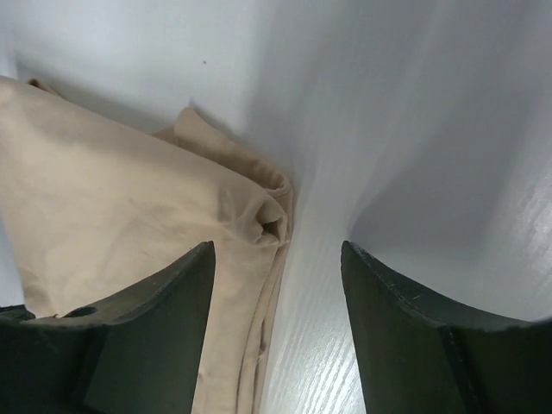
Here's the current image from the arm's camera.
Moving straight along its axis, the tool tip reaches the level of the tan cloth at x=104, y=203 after 0.056m.
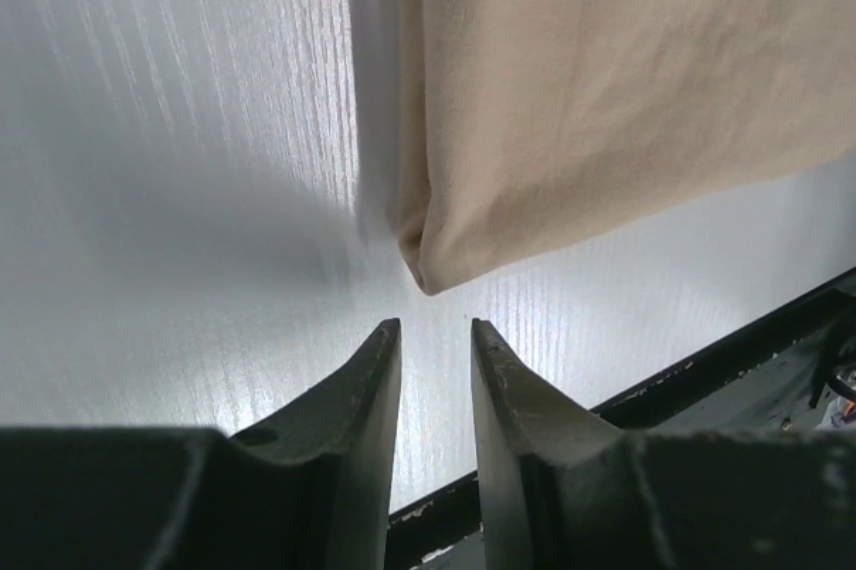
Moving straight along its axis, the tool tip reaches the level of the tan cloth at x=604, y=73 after 0.064m.
